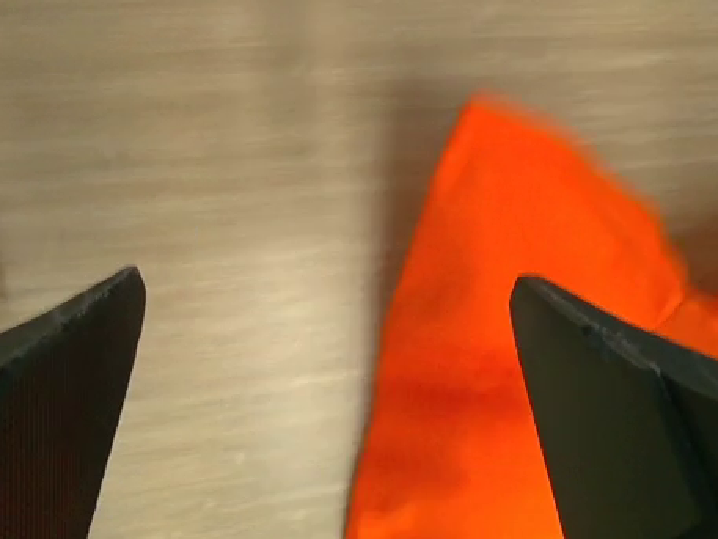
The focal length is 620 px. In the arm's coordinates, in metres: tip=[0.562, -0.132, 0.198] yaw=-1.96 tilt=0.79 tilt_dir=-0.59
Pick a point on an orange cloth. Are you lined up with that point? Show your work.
Orange cloth: pixel (451, 492)
Spot straight below the gripper: (268, 202)
Error right in the image: about 0.100 m
Error up in the image: about -0.167 m
Image right, in the arm's axes = (cos(yaw), sin(yaw)) = (cos(-1.96), sin(-1.96)) = (-0.379, -0.925)
Image up, in the arm's axes = (-sin(yaw), cos(yaw)) = (0.925, -0.379)
Move = error right * image right + error up * image up = 0.100 * (-0.379, -0.925) + (-0.167) * (0.925, -0.379) = (-0.192, -0.029) m
New position = tip + move = (0.562, -0.132) + (-0.192, -0.029) = (0.370, -0.161) m
Distance to move = sqrt((-0.192)^2 + (-0.029)^2) = 0.194 m
Lined up (within 0.02 m)? 0.194 >= 0.02, so no
